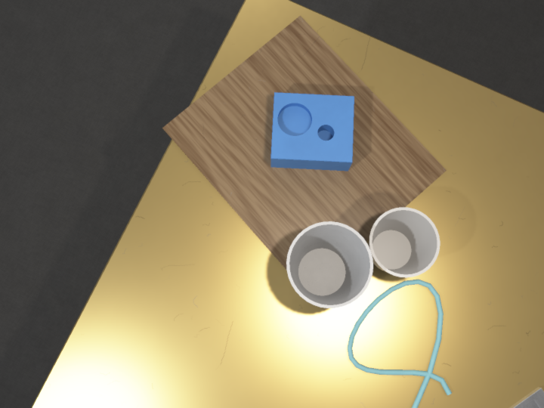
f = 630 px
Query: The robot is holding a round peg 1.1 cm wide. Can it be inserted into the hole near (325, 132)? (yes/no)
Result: yes
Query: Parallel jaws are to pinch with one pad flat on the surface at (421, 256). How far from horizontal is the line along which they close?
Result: 9 deg
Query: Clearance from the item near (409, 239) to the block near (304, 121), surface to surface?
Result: 7.3 cm
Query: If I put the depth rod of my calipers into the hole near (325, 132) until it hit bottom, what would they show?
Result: 2.2 cm
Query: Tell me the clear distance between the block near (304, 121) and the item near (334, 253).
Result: 8.5 cm
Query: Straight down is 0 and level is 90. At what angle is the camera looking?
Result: 10 deg
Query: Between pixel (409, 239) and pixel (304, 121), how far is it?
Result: 18.2 cm
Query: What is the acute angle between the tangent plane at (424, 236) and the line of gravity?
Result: 9 deg
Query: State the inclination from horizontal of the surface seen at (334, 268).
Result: 0 deg
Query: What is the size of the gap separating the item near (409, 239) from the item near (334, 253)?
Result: 0.8 cm
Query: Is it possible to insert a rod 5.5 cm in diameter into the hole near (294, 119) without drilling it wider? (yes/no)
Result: no
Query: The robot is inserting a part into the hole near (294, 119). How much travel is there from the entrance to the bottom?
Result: 1.1 cm
